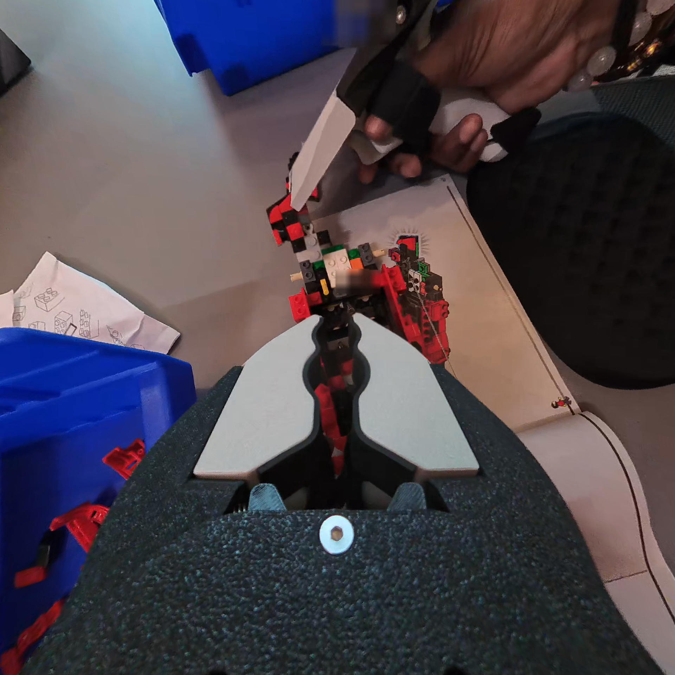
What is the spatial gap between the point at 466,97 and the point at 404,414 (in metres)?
0.187

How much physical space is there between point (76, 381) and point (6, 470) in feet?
0.398

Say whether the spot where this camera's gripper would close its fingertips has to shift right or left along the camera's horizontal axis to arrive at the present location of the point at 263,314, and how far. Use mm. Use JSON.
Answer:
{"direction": "left", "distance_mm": 51}

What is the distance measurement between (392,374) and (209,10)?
0.277 meters

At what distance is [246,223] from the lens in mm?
218

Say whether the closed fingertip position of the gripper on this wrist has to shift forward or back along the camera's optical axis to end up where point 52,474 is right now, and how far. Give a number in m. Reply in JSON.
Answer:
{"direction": "forward", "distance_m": 0.036}

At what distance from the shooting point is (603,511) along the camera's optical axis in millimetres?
139

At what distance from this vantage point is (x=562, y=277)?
168mm

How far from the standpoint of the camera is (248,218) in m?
0.218

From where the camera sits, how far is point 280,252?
0.209 metres

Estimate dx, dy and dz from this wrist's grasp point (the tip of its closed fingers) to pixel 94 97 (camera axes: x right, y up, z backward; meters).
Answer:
(-0.228, 0.216, -0.121)

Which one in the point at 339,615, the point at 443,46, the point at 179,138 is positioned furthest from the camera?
the point at 179,138

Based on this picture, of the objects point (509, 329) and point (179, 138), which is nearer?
point (509, 329)

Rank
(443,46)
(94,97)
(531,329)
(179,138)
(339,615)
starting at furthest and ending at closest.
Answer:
(94,97)
(179,138)
(531,329)
(443,46)
(339,615)

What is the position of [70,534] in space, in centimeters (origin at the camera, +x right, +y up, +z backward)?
(-15.9, -11.8, -16.9)

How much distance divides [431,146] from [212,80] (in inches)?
8.67

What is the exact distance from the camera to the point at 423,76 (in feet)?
0.422

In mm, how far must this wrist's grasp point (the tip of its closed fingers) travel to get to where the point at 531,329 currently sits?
126

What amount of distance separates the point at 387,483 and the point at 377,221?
0.183m

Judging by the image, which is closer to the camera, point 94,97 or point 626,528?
point 626,528

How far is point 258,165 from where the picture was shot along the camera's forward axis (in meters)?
0.230

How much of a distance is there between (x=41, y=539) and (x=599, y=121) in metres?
0.439

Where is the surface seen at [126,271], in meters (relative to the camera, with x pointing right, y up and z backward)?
(-0.161, 0.051, -0.216)

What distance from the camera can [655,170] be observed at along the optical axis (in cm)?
17.7

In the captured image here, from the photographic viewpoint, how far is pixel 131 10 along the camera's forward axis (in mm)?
291

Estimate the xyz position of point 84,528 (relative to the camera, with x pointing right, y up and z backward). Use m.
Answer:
(-0.145, -0.110, -0.163)

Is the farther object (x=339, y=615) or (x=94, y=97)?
(x=94, y=97)
